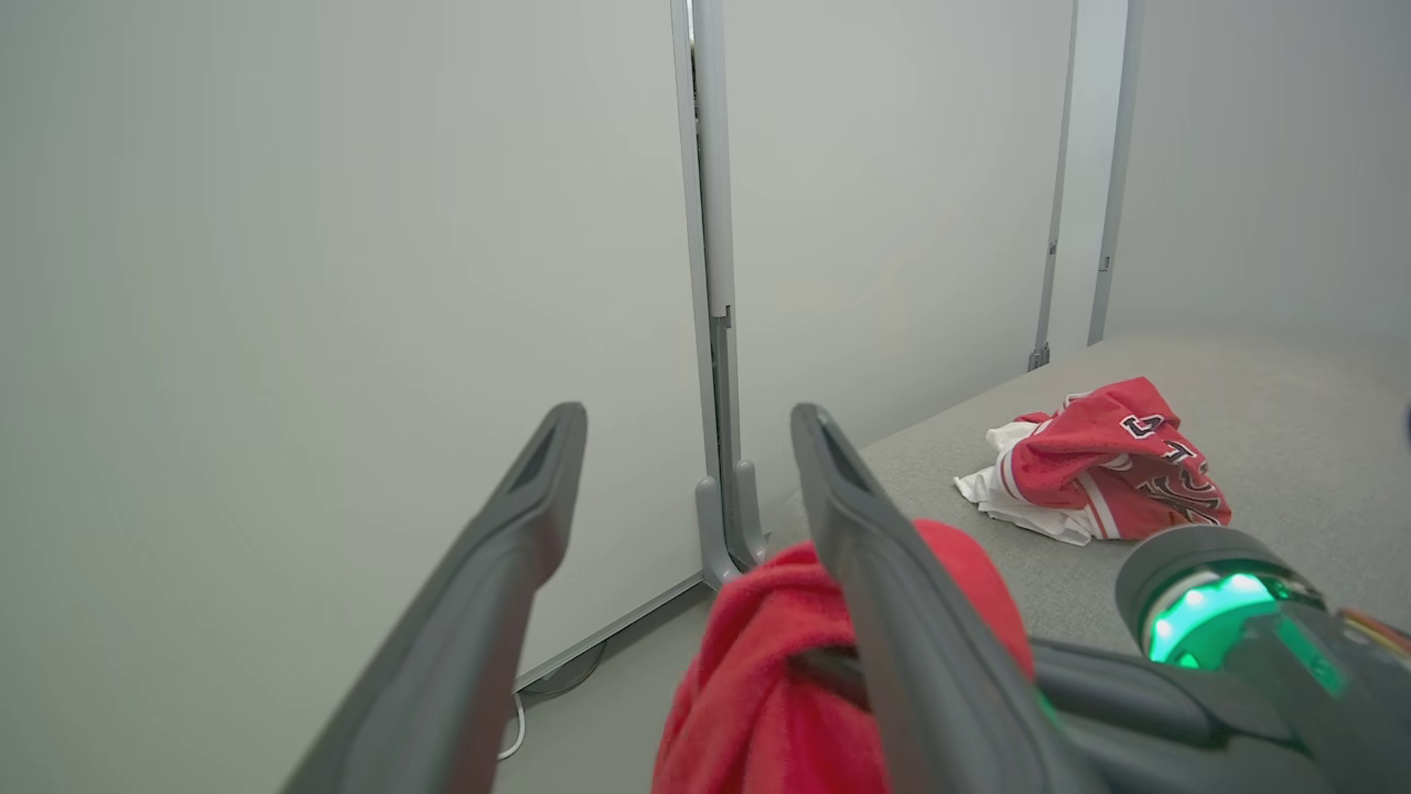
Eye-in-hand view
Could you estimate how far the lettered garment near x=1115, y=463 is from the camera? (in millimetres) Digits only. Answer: 414
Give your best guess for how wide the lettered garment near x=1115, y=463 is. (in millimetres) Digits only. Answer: 120
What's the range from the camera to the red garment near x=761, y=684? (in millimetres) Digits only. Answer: 88
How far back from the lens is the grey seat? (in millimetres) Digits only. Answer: 541
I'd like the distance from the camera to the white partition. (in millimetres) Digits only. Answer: 470
